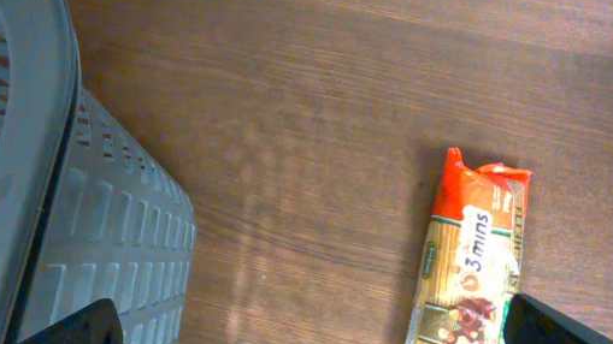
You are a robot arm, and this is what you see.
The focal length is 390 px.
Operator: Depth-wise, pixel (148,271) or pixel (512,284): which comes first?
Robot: pixel (148,271)
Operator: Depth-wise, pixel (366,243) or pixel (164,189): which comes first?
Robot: pixel (164,189)
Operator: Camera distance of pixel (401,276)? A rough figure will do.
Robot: 36 centimetres
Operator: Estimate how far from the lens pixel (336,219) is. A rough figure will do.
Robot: 38 centimetres
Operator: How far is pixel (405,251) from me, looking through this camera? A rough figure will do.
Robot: 37 centimetres
